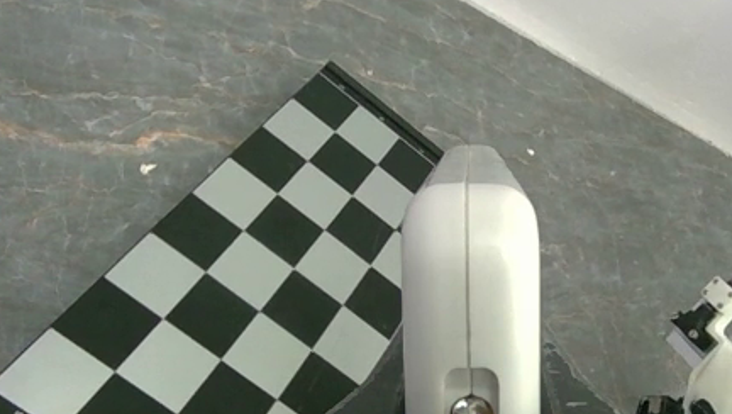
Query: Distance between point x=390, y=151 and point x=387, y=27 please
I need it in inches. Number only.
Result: 6.7
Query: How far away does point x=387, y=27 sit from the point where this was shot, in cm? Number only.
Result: 64.1
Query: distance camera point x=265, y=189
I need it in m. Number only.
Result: 0.456
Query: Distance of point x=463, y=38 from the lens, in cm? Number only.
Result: 68.1
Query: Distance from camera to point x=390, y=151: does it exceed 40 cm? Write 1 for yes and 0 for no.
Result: 1
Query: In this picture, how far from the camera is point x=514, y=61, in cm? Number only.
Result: 70.0
